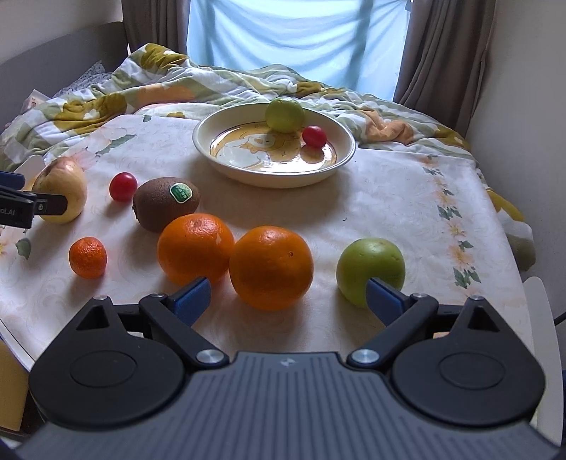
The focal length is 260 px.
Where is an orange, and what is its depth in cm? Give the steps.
Position in the image: (272, 267)
Endpoints: (229, 268), (313, 268)
Apparent size = 313 - 229 = 84 px
Physical size: about 5.4 cm
Distance from the camera = focal length * physical size / apparent size = 260 * 5.4 / 84 = 16.7 cm
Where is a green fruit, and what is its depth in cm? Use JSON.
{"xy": [370, 257], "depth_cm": 17.0}
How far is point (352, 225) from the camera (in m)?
0.25
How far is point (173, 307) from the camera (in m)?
0.09
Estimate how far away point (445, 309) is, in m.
0.08
